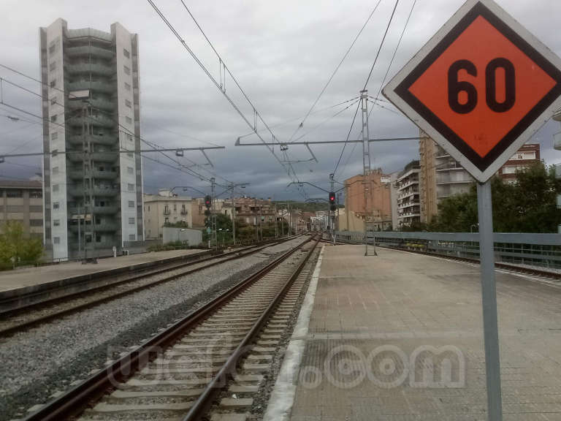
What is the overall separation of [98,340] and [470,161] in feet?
26.1

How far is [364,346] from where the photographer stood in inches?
271

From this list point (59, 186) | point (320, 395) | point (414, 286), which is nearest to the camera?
point (320, 395)

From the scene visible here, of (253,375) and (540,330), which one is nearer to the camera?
(253,375)

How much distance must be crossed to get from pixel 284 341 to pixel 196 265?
19808 millimetres

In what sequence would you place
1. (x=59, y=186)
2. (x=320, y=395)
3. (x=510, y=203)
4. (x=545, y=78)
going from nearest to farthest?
(x=545, y=78) → (x=320, y=395) → (x=510, y=203) → (x=59, y=186)

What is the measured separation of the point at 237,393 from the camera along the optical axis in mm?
5367

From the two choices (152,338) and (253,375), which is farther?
(152,338)

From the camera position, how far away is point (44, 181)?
57.4 m

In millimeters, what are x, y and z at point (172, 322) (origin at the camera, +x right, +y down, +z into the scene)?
(-2170, 2258, 10203)

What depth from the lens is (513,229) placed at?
116 feet

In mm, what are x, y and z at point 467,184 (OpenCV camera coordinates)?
(29199, -4057, 79250)

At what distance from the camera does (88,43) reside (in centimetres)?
5738

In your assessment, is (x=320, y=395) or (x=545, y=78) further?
(x=320, y=395)

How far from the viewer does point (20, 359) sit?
750 cm

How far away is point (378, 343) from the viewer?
696 cm

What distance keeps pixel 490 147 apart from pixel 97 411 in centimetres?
443

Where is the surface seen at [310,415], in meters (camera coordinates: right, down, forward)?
(0.26, 1.77, 4.38)

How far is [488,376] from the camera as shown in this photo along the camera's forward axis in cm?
232

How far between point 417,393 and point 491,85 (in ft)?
11.3

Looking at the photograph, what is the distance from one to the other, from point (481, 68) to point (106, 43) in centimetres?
6317

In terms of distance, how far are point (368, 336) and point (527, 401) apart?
3.12m

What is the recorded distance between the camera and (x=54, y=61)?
57.0 metres
